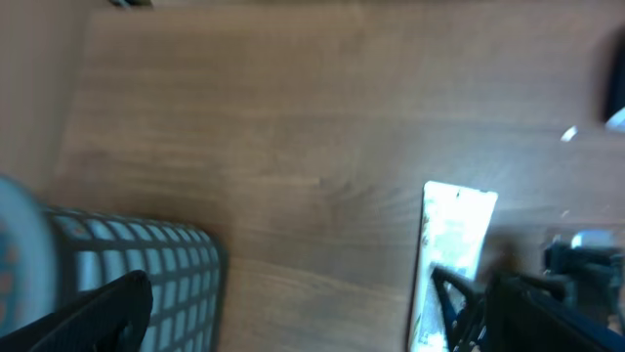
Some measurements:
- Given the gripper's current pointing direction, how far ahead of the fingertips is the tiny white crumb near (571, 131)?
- Roughly 27.1 centimeters
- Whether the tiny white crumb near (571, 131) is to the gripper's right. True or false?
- True
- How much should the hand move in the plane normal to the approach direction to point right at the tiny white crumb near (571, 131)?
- Right: 29.1 centimeters, down: 3.7 centimeters
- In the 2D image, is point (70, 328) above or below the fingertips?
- Below
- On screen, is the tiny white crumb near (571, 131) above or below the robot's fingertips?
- Above
